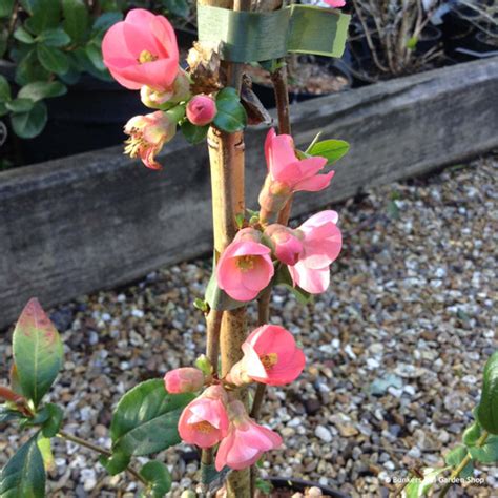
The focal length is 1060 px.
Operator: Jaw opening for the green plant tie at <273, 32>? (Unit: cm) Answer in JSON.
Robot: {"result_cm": 2.2}
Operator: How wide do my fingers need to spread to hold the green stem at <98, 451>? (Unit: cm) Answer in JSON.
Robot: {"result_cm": 0.3}
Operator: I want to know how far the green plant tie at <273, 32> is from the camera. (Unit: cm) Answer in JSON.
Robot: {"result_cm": 48.8}
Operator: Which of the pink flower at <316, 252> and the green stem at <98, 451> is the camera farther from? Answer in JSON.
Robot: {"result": "green stem"}
